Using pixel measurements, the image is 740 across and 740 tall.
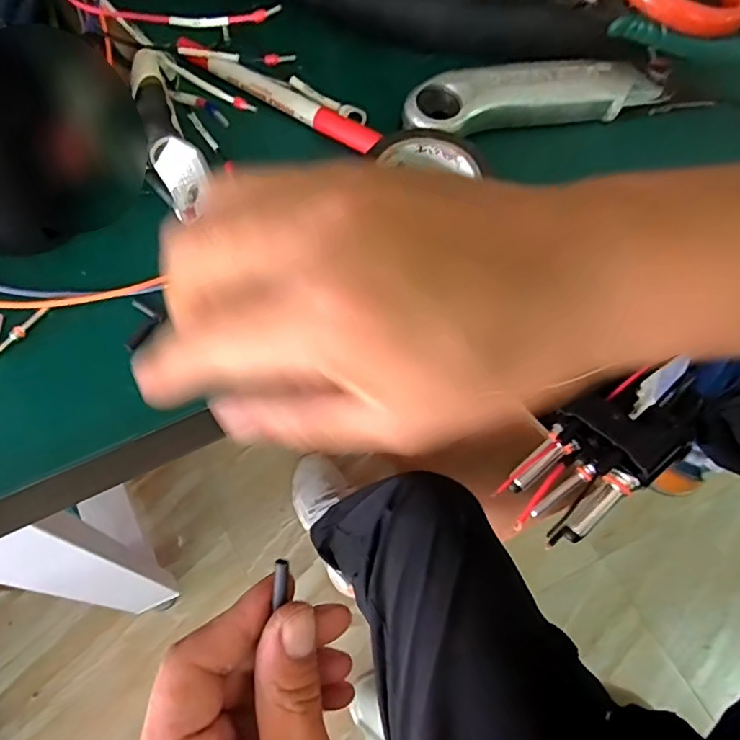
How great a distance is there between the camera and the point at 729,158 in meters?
0.36

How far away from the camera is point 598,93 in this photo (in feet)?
1.08

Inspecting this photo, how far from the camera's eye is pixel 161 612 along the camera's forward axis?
909 mm

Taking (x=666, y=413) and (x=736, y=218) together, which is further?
(x=666, y=413)

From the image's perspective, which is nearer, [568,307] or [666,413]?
[568,307]

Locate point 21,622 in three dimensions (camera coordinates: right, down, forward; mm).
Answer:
(-613, 446, 862)

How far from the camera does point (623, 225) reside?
154 millimetres

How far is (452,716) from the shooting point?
16.25 inches

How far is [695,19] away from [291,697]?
0.37m

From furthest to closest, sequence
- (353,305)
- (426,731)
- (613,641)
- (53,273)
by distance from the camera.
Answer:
(613,641)
(426,731)
(53,273)
(353,305)

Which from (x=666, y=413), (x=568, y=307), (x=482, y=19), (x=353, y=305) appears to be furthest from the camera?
(x=482, y=19)

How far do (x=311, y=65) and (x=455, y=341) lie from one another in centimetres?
27.5

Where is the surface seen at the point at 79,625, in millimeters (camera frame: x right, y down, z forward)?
(-515, 456, 883)

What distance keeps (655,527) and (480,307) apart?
1116 mm

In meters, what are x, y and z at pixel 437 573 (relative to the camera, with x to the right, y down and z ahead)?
(0.057, 0.184, 0.490)

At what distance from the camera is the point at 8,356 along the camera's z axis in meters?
0.23

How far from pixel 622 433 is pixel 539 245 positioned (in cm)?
18.6

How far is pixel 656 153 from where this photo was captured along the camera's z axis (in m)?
0.36

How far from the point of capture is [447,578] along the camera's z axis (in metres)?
0.48

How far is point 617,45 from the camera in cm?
33.5

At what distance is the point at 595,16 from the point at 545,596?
39.24 inches

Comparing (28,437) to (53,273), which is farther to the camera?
(53,273)

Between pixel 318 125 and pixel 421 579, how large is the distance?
1.235 feet
